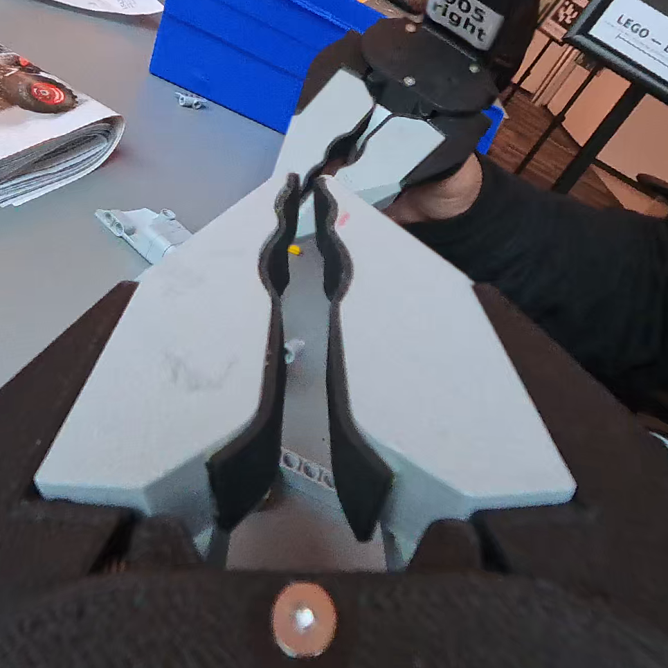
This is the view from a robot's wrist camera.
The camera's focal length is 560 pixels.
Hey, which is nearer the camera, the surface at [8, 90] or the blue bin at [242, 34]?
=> The surface at [8, 90] sits closer.
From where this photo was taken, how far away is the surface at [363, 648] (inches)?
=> Close to 2 in.
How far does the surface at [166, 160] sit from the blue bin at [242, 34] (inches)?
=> Looks like 5 in.
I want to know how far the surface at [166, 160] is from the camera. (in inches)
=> Close to 13 in.
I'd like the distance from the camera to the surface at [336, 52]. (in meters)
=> About 0.26 m from the camera.
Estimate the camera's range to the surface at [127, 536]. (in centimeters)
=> That's 7 cm.
